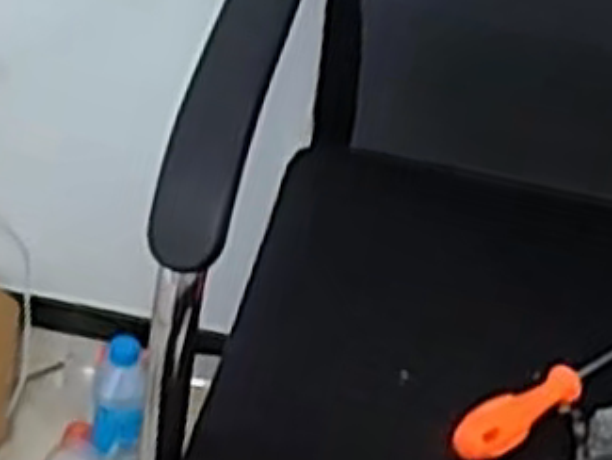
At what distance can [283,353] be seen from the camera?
0.865 m

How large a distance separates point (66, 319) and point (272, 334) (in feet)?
1.808

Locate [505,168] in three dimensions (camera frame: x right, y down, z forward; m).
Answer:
(0.166, -0.050, 1.056)

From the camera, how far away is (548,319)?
2.979 ft

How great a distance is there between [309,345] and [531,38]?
12.67 inches

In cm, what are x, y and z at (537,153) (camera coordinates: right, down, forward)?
(19.1, -6.2, 104.9)

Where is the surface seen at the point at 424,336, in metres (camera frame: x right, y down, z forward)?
(0.084, 0.076, 0.892)

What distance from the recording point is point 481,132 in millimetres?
1044

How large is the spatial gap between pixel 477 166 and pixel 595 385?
0.266 m

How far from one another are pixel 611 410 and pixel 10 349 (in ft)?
2.297

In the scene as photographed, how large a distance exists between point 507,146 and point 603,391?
0.272 meters

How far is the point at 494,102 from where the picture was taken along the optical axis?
103.3 cm

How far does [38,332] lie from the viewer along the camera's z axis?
136.6 cm

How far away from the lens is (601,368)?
862mm

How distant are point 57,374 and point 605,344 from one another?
695 millimetres

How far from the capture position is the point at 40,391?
4.513ft

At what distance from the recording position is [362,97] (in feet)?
3.398

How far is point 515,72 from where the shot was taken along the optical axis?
102.4 centimetres
